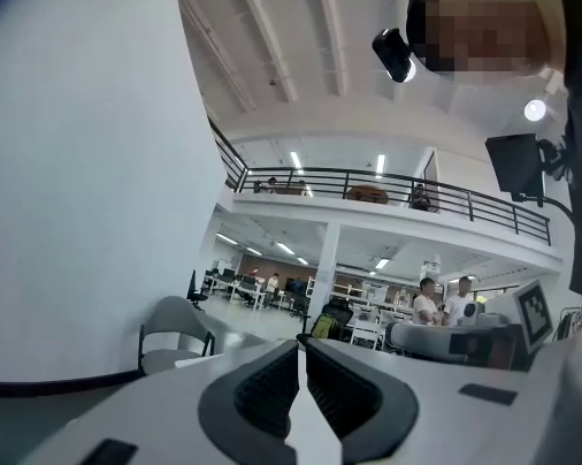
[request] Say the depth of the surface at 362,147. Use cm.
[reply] 485.7 centimetres
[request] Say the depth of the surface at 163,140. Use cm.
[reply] 104.2 centimetres
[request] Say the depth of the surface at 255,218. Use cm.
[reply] 407.4 centimetres
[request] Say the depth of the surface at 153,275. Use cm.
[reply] 109.3 centimetres
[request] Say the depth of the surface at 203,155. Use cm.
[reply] 141.2 centimetres
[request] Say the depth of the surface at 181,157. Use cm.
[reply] 120.9 centimetres
